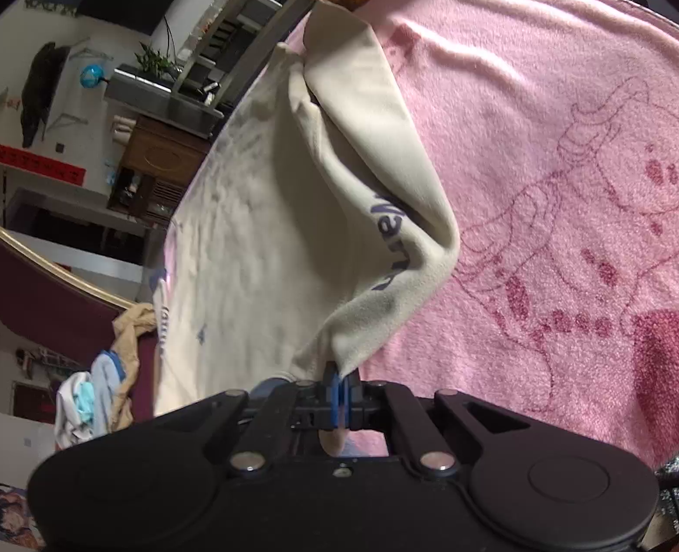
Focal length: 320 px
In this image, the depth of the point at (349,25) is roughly 275 millimetres.
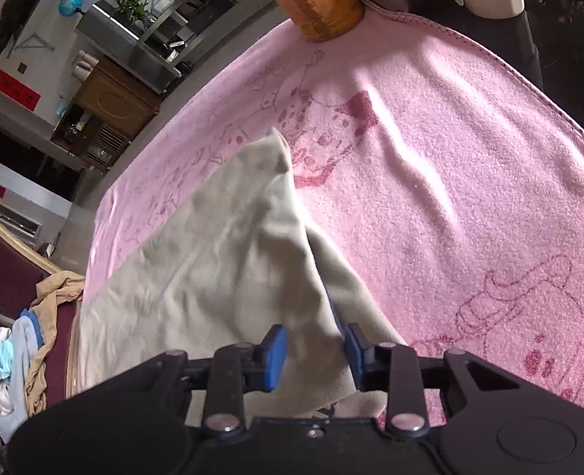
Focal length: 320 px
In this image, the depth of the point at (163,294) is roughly 293 millimetres.
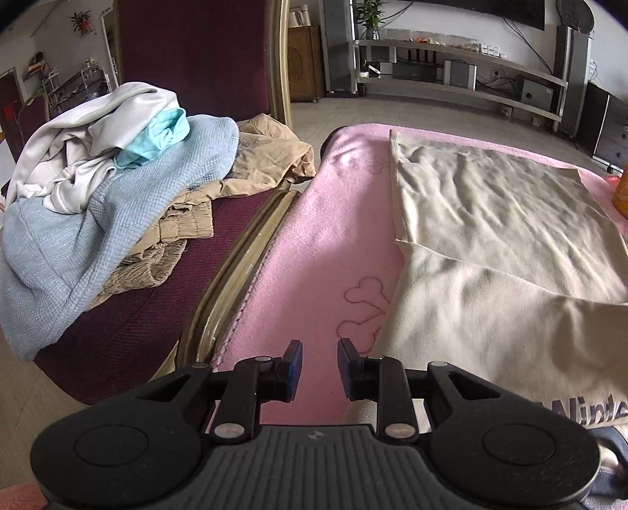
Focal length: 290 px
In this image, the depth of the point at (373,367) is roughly 104 millimetres.
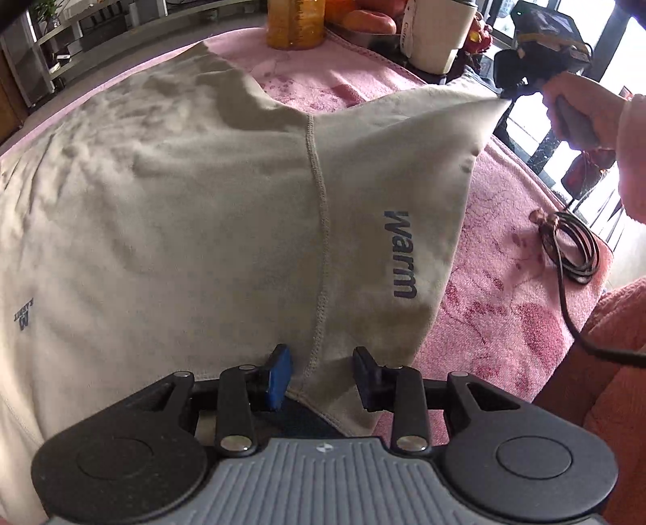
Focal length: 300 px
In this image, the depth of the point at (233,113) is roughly 251 millimetres.
